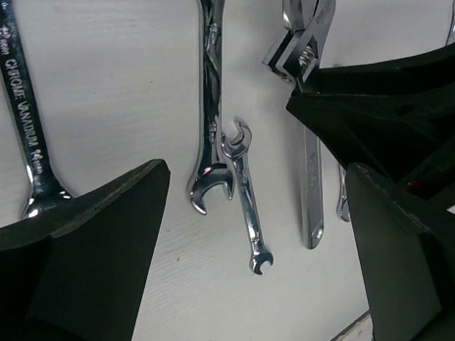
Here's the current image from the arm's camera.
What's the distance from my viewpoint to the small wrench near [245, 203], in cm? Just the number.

28.4

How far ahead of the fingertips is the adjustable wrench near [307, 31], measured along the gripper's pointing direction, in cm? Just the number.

10.0

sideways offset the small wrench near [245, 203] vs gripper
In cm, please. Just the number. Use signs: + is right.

-1.4

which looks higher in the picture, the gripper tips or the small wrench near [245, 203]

the gripper tips

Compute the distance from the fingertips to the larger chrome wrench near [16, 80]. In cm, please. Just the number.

11.9

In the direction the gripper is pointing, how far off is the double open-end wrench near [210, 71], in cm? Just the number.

9.3

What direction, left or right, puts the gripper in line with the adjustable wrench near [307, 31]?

right

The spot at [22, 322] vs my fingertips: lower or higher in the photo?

lower

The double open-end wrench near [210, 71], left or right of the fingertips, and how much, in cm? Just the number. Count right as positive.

-3.3

